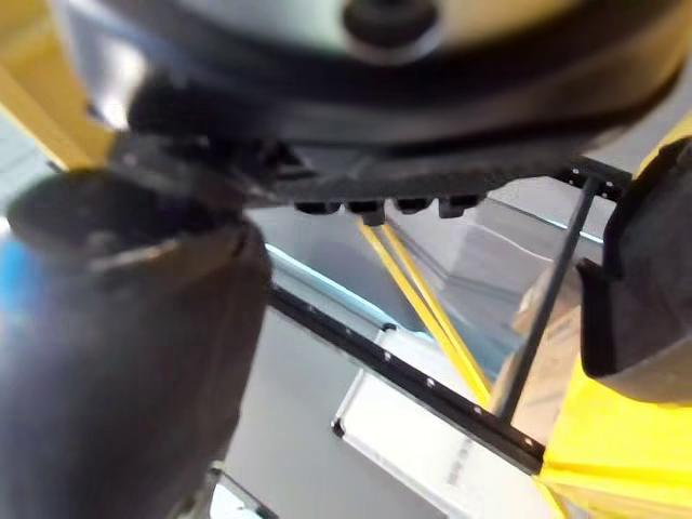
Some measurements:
1. How much distance separates the camera from point (440, 190) in meters? Answer in JSON.
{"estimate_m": 0.071}
2. How much distance separates the camera from point (240, 304) in meters? Answer in JSON.
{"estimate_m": 0.060}
3. How much distance separates the camera from point (389, 374) in meters? Answer in JSON.
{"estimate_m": 0.511}
4. How much distance separates the camera from point (202, 237) in meters? Answer in JSON.
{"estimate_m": 0.053}
5. How much distance separates the camera from point (657, 77) in meters? Answer in JSON.
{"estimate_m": 0.041}
6. How much distance separates the camera from point (69, 309) in meters? Answer in JSON.
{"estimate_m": 0.041}
7. Camera distance of point (248, 356) in meters? Answer in JSON.
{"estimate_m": 0.066}
